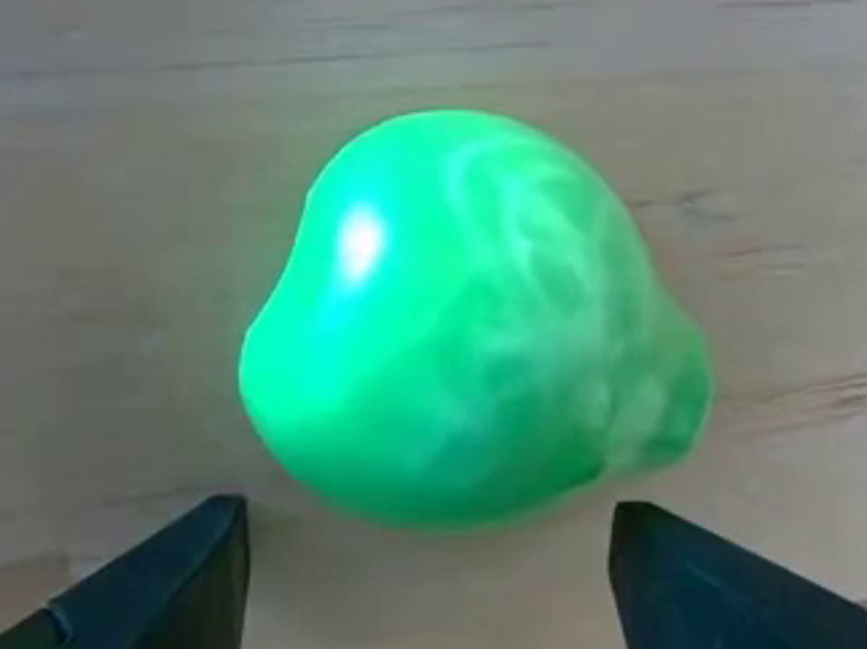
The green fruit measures 45 mm across.
